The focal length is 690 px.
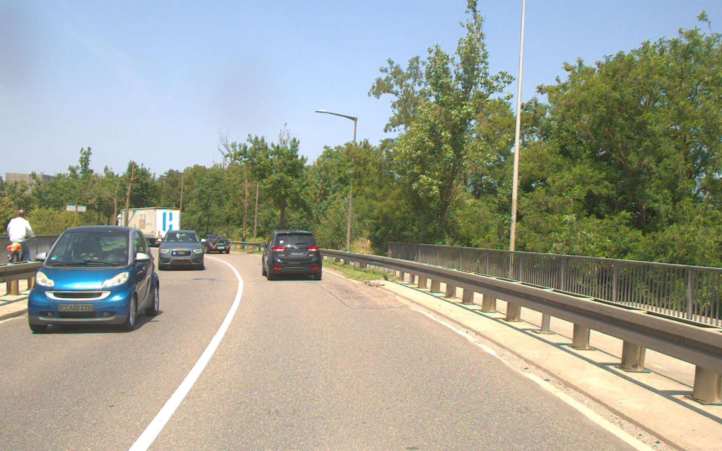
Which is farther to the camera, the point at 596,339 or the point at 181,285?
the point at 181,285

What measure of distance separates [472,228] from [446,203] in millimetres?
6233

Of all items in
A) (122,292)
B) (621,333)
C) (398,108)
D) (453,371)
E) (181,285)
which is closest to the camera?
(621,333)

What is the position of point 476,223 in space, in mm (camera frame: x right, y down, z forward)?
(5883, -100, 34865)

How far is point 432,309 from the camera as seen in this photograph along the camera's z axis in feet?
43.9

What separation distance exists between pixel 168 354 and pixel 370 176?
26.3 m

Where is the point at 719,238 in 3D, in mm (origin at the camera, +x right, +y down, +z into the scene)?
(9478, 318, 18173)

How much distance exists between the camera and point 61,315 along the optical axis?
35.1ft

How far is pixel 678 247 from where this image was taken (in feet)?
57.5

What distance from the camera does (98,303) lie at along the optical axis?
10.7 metres

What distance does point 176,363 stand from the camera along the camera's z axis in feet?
25.7

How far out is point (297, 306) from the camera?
45.1 ft

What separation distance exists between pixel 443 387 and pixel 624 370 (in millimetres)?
2015

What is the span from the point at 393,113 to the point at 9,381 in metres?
30.7

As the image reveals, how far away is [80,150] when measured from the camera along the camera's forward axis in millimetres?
75422

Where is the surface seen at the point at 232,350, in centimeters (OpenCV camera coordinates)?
(-163, 151, 867)

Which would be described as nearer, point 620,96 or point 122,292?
point 122,292

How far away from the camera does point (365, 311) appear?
43.2 ft

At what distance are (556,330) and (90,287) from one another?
7.13 meters

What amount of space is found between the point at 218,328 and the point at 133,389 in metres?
4.00

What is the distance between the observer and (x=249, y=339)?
945 cm

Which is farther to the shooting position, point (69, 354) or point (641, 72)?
point (641, 72)

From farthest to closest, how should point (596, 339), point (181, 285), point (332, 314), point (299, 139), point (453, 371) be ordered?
point (299, 139)
point (181, 285)
point (332, 314)
point (596, 339)
point (453, 371)
